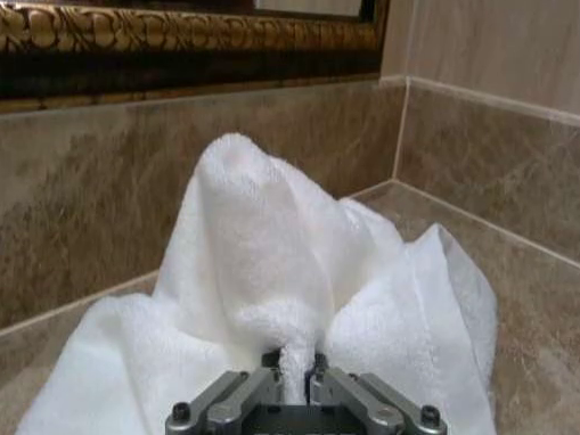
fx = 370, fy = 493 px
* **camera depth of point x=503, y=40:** 48.6 cm
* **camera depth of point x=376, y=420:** 12.6 cm
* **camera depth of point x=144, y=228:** 32.8 cm
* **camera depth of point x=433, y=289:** 21.8 cm
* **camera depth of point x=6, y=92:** 23.5 cm
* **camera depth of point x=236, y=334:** 19.9 cm
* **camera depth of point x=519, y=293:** 39.5 cm
